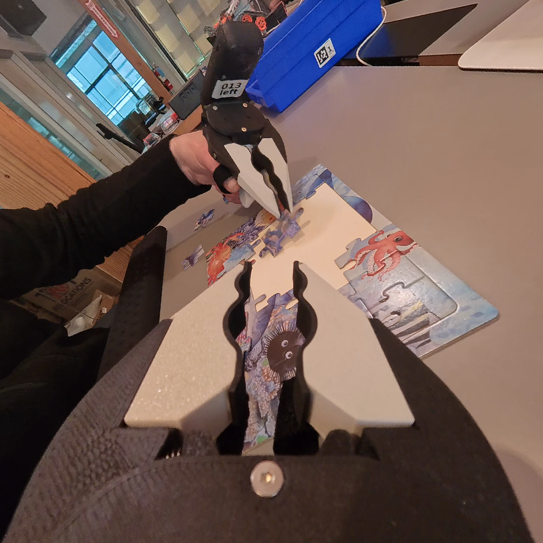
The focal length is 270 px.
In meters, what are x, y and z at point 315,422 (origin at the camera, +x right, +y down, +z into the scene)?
(0.012, 0.041, 0.070)

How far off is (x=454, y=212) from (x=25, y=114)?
16.781ft

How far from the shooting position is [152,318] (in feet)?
1.298

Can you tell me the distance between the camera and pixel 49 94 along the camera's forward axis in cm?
412.8

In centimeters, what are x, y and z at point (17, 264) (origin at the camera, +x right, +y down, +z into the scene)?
(-36.3, -0.8, 39.1)

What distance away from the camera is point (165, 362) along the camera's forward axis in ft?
0.248

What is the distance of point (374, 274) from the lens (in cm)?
22.6

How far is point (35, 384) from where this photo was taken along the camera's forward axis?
0.978 feet

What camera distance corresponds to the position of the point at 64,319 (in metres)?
2.760

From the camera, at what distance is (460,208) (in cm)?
21.8

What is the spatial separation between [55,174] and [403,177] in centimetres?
91.0

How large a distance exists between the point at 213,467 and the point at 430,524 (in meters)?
0.038

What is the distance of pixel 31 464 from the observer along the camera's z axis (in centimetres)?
26.4

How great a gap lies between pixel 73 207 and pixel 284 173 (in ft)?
1.163

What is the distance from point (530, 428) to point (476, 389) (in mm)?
25

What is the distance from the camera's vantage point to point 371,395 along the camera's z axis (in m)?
0.067

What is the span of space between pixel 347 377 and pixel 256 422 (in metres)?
0.162

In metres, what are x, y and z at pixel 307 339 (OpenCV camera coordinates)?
(0.014, 0.027, 0.105)
